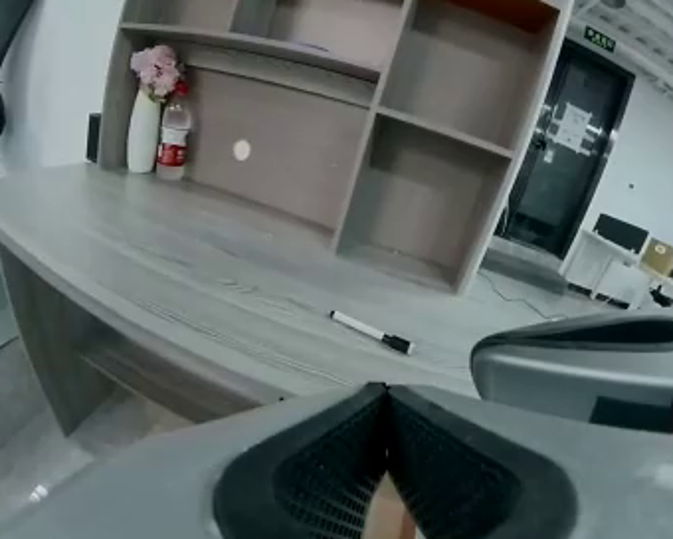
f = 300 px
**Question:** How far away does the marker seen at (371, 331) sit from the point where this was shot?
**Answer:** 0.371 metres.

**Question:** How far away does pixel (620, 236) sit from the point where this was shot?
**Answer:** 2.140 metres.

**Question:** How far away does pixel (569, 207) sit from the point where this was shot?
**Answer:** 2.806 metres.

